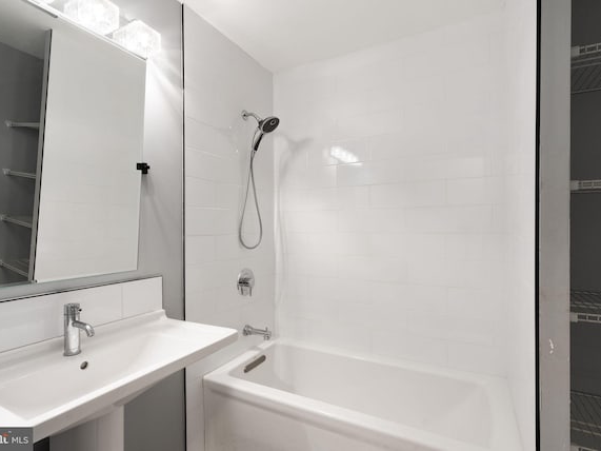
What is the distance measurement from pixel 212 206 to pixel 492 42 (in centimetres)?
186

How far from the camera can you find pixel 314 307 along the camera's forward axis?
2.31m

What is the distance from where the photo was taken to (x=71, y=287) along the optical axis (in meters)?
1.20

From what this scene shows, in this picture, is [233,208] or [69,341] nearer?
[69,341]

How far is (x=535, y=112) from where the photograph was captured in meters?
1.00

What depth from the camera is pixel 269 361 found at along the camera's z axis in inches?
86.0

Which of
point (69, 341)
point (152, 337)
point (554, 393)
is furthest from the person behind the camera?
point (152, 337)

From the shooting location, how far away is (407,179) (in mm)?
2012

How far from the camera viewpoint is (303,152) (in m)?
2.36

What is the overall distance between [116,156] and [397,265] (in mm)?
1688

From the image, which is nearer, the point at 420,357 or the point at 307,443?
the point at 307,443

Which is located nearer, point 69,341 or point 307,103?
point 69,341

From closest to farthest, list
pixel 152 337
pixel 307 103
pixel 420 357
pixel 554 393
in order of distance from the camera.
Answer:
pixel 554 393, pixel 152 337, pixel 420 357, pixel 307 103

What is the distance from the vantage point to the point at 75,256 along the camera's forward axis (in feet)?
4.02

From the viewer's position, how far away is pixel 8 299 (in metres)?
1.02

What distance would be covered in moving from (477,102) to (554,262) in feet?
4.15

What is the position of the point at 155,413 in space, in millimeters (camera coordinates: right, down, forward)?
(-692, 894, 1486)

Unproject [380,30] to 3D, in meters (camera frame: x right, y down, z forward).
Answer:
(0.49, -1.20, 1.94)

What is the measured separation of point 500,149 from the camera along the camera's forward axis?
5.82 ft

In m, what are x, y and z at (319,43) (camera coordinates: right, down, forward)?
(0.12, -1.20, 2.08)

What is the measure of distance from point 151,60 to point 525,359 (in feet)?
6.78

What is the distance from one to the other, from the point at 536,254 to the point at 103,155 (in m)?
1.66

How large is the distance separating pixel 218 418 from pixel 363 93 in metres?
2.17
